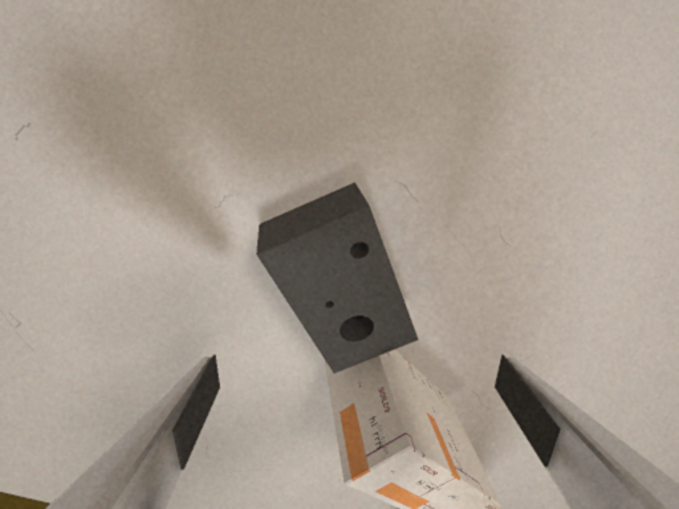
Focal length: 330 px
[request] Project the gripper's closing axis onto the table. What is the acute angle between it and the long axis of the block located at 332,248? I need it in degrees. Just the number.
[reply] 68
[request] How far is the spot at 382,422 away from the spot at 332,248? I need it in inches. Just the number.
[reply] 3.5
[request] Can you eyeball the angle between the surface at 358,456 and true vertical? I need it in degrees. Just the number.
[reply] 0
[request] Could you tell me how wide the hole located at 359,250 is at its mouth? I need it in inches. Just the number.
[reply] 0.3
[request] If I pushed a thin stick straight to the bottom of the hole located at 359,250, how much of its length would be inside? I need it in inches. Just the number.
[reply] 0.3
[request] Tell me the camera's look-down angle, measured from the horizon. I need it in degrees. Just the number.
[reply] 57
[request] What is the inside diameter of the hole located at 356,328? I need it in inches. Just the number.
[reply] 0.7
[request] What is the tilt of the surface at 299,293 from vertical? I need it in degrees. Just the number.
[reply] 90
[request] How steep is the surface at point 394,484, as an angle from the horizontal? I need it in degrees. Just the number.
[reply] 0
